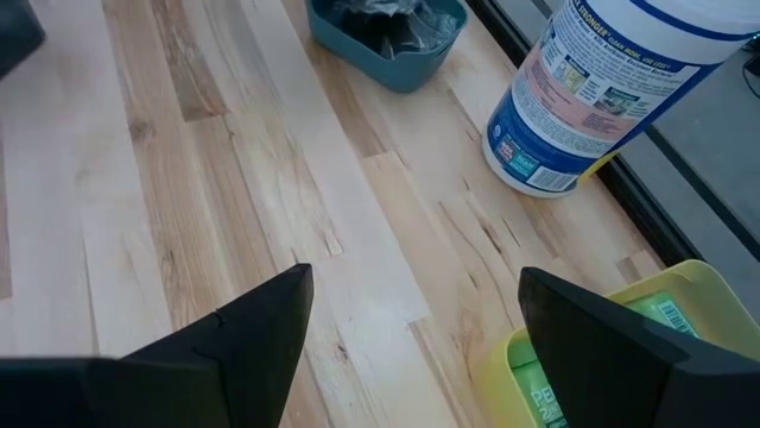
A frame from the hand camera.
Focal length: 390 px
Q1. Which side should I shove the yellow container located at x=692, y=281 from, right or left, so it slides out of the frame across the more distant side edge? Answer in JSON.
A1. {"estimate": "right"}

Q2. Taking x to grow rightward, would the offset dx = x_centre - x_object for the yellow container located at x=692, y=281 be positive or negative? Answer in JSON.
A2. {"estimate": "negative"}

